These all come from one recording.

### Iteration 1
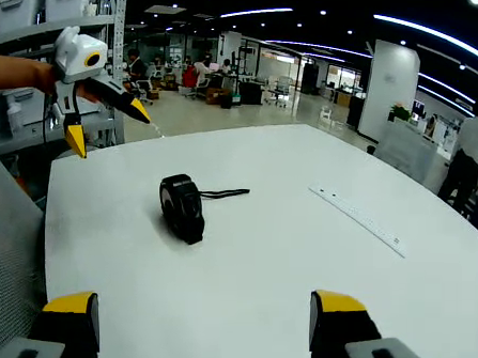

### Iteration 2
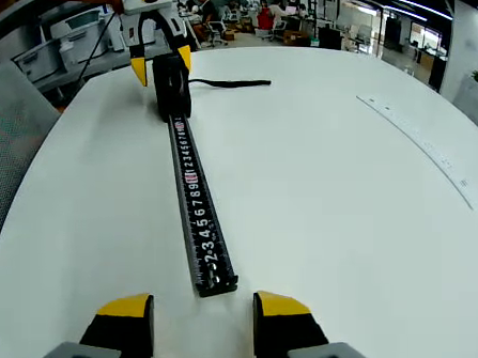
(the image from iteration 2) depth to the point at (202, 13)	12 ft
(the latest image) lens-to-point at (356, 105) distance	1 ft
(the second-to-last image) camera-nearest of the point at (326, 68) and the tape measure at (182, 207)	the tape measure at (182, 207)
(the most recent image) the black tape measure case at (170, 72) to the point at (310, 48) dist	2 ft
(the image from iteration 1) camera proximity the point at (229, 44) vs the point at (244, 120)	the point at (244, 120)
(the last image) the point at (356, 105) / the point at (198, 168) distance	1 ft
